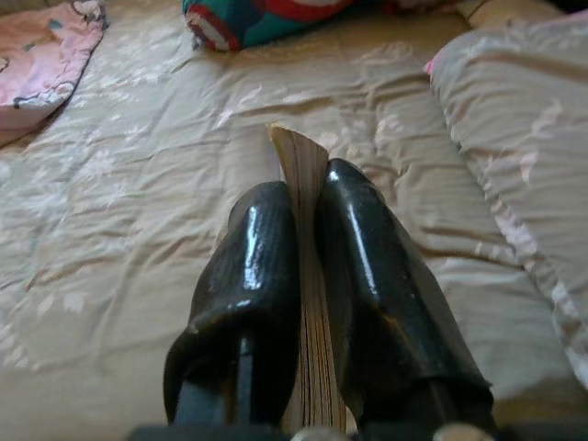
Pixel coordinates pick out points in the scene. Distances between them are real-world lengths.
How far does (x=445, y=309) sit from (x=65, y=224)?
0.652 metres

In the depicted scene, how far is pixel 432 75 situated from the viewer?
2.166ft

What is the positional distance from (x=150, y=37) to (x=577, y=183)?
106.8 cm

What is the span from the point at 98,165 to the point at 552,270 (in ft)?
2.371

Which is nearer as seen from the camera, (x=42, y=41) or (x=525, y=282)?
(x=525, y=282)

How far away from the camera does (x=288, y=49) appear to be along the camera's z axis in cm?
86.5

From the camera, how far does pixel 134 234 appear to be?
55.7 cm

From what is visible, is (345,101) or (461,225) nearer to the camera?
(461,225)

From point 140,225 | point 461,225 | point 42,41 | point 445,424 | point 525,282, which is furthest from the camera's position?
point 42,41

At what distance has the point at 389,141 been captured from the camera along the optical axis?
620mm

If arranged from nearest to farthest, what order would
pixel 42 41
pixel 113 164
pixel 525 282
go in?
pixel 525 282 → pixel 113 164 → pixel 42 41

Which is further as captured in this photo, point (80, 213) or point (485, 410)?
point (80, 213)

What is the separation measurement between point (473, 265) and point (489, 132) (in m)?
0.185

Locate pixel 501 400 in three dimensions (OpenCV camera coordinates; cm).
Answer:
(19.8, 17.3, 34.2)

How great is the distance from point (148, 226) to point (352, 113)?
0.410 m

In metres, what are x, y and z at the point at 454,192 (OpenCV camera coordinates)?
(0.232, -0.035, 0.519)

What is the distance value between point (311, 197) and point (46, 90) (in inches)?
40.13

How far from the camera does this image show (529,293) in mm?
396

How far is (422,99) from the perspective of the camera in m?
0.670

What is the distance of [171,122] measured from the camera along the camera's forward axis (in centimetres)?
74.4

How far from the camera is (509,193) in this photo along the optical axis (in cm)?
43.1

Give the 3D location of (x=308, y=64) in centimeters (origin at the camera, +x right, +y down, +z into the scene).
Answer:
(3.6, -34.1, 81.4)

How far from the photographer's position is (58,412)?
0.400 m
